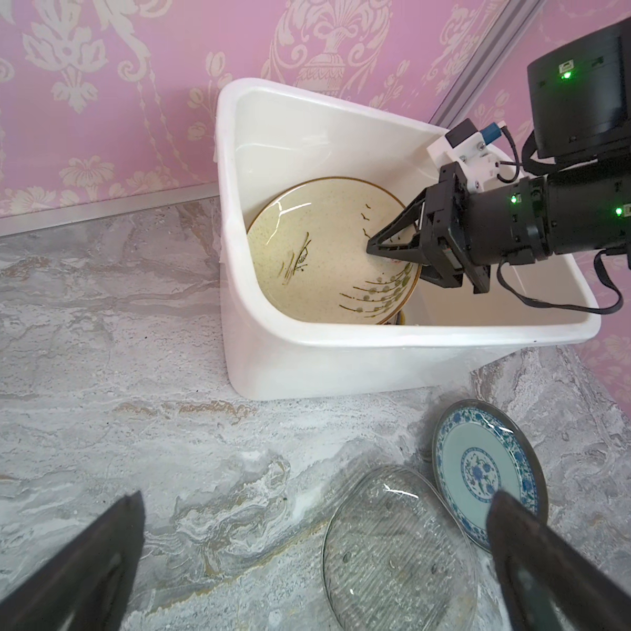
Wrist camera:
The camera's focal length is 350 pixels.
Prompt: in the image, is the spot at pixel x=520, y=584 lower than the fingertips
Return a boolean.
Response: true

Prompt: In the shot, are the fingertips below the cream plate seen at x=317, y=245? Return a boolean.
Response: true

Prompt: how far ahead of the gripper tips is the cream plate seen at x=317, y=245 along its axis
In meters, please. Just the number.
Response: 0.301

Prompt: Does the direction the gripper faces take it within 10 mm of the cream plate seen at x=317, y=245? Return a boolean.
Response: false

